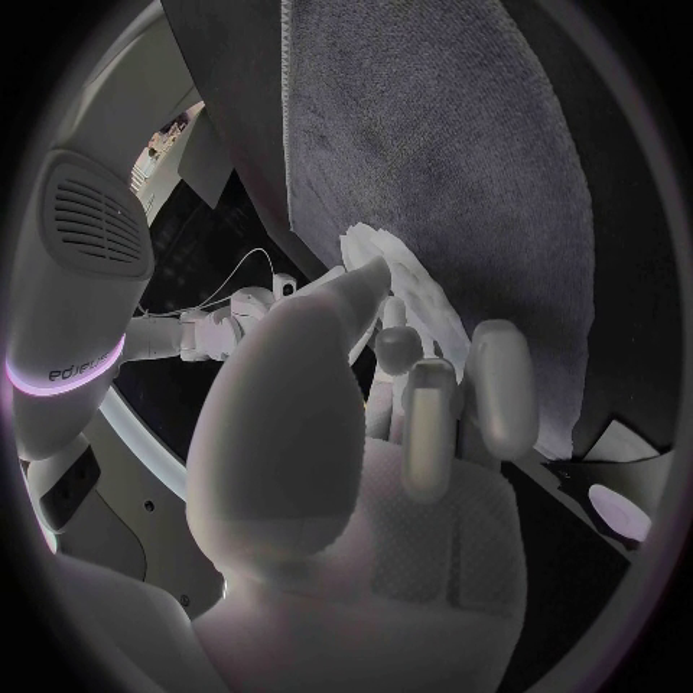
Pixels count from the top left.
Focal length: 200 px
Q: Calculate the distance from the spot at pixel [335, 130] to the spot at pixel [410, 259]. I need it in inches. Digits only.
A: 3
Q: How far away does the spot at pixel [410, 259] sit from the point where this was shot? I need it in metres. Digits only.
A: 0.11
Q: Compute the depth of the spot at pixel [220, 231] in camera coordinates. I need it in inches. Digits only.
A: 40
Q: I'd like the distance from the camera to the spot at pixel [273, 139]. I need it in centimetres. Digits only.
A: 12
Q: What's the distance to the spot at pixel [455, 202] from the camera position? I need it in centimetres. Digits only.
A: 6
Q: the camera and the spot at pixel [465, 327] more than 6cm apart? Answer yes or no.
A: yes
